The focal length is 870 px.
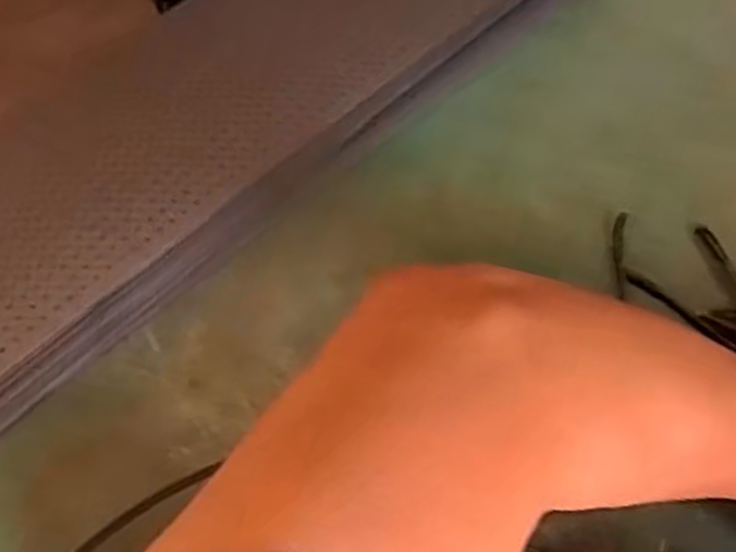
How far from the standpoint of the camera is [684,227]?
0.537 metres

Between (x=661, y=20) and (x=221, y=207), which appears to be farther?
(x=661, y=20)

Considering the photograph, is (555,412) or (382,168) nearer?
(555,412)

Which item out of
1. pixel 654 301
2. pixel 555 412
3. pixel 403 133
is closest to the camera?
pixel 555 412

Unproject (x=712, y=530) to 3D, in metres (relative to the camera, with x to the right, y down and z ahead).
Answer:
(0.185, 0.137, 0.443)

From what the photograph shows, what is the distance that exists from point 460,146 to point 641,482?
36.8 centimetres

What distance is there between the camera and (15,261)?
50.0cm

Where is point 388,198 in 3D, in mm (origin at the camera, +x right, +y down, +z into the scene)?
(14, -46, 550)

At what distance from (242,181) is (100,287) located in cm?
10.0

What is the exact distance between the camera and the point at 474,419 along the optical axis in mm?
194

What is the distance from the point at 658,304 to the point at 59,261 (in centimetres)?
34.2

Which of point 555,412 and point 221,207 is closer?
point 555,412

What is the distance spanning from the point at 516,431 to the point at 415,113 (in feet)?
1.327

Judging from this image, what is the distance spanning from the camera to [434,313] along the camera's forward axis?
21.5cm

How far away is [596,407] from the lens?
218 millimetres

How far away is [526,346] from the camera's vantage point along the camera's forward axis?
21.3cm

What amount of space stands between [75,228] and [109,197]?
26 millimetres

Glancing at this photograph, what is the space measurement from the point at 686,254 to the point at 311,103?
24.6cm

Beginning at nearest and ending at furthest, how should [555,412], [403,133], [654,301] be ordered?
1. [555,412]
2. [654,301]
3. [403,133]

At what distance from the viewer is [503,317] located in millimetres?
217

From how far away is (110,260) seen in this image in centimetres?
49.7

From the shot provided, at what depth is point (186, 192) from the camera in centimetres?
51.9

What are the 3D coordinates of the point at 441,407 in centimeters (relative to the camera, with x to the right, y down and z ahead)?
(1.6, 2.9, 19.1)
